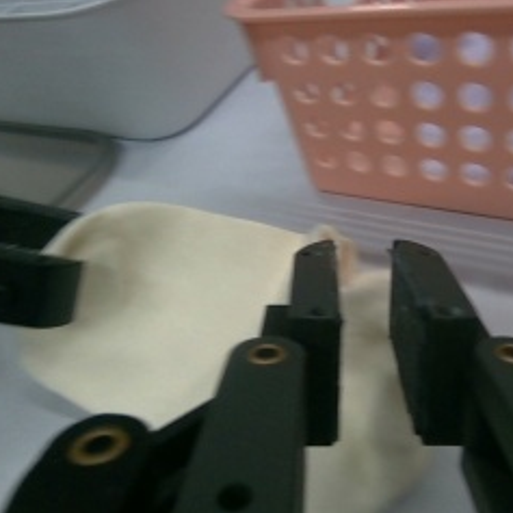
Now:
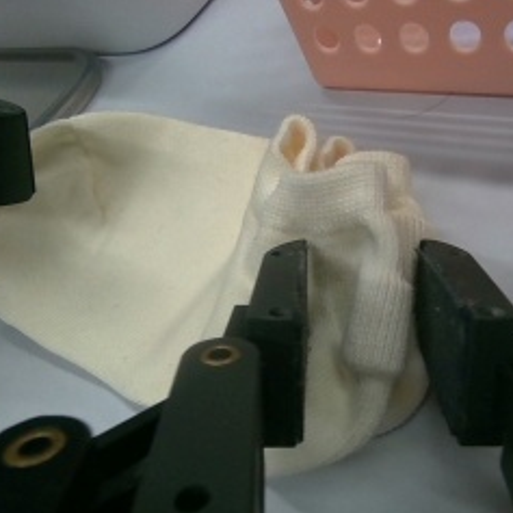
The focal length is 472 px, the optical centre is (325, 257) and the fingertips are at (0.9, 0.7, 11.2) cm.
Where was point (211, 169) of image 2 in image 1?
[227, 256]
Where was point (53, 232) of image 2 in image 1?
[84, 306]
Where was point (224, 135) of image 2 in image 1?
[239, 228]
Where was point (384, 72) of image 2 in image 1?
[370, 185]
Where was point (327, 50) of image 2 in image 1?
[324, 165]
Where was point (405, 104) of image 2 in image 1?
[386, 212]
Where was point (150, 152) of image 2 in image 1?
[172, 237]
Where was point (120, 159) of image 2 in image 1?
[144, 242]
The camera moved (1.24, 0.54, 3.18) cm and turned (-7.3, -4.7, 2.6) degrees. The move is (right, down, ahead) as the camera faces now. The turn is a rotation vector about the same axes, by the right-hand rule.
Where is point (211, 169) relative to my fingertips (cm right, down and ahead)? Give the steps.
Same point in image 1: (227, 256)
Lens distortion: small
With the camera's turn undone = (227, 256) rotated by (7.3, 4.7, -2.6) degrees = (265, 199)
Parallax in x = 265 - 211 = 54 px
Pixels from centre = 265 - 325 = -60 px
Depth = (focal length · move right - pixels from centre · move ahead) / parallax = (472 · 1.24 - (-60) · 3.18) / 54 = (585.28 - (-190.8)) / 54 = 776.08 / 54 = 14.4 cm
Right of the camera = (x - centre x) · depth / focal length = (211 - 325) · 14.4 / 472 = -3.5 cm
Down from the camera = (y - centre y) · depth / focal length = (169 - 257) · 14.4 / 472 = -2.7 cm
From the fingertips = (right, down, depth) - fingertips = (-3.5, -2.7, 14.4) - (0.9, 0.7, 11.2) = (-4.4, -3.4, 3.2) cm
If I closed now, would that point be between the fingertips? no
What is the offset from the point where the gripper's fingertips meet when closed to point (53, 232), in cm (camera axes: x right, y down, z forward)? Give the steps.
Same point in image 1: (84, 306)
Lens distortion: small
With the camera's turn undone = (84, 306) rotated by (7.3, 4.7, -2.6) degrees = (133, 255)
Parallax in x = 133 - 53 = 80 px
Pixels from centre = 133 - 325 = -192 px
Depth = (focal length · move right - pixels from centre · move ahead) / parallax = (472 · 1.24 - (-192) · 3.18) / 80 = (585.28 - (-610.56)) / 80 = 1195.84 / 80 = 14.9 cm
Right of the camera = (x - centre x) · depth / focal length = (53 - 325) · 14.9 / 472 = -8.6 cm
Down from the camera = (y - centre y) · depth / focal length = (232 - 257) · 14.9 / 472 = -0.8 cm
From the fingertips = (right, down, depth) - fingertips = (-8.6, -0.8, 14.9) - (0.9, 0.7, 11.2) = (-9.5, -1.5, 3.7) cm
If I closed now, would that point be between the fingertips? no
